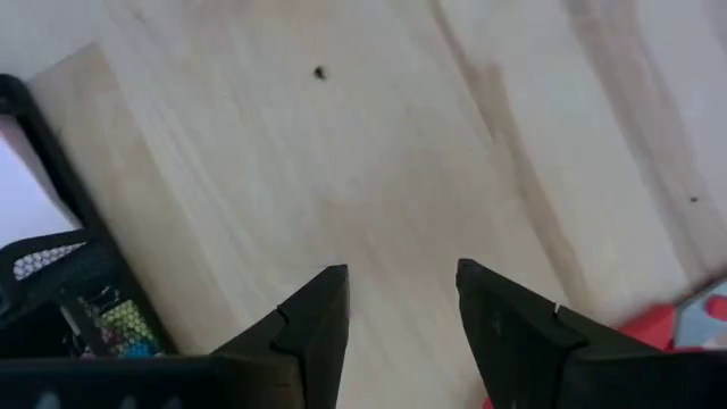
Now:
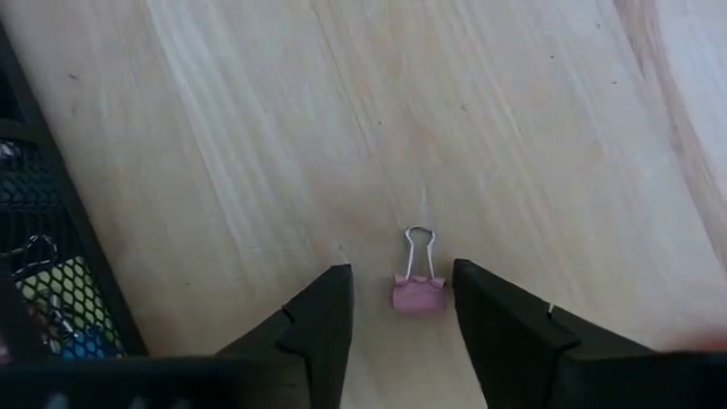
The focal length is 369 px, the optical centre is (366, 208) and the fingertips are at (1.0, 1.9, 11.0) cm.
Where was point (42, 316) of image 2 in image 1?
[118, 336]
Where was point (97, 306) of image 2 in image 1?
[144, 327]
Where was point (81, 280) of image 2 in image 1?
[134, 313]
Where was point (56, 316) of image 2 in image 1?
[125, 335]
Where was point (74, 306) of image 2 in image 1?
[134, 328]
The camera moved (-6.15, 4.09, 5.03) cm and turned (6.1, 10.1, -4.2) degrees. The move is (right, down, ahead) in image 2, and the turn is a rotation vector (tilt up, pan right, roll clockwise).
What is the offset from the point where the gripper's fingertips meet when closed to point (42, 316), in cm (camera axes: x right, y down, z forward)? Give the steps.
In image 1: (118, 336)
Lens distortion: small
Corrected for the turn = (118, 336) rotated by (-6.1, -10.1, 4.2) degrees = (-19, 382)
Disparity in y = 382 - 316 = 66 px
Pixels from centre = 382 - 208 = 174 px
Depth = (focal length · move down - pixels from centre · move ahead) / disparity = (369 · 4.09 - 174 · 5.03) / 66 = (1509.21 - 875.22) / 66 = 633.99 / 66 = 9.6 cm
Right of the camera ≈ -8.6 cm
Down from the camera ≈ 2.8 cm
Offset = (right, down, depth) - fingertips = (-8.6, 2.8, 9.6) - (1.0, 1.9, 11.0) = (-9.6, 0.9, -1.4) cm
Between the fingers? no
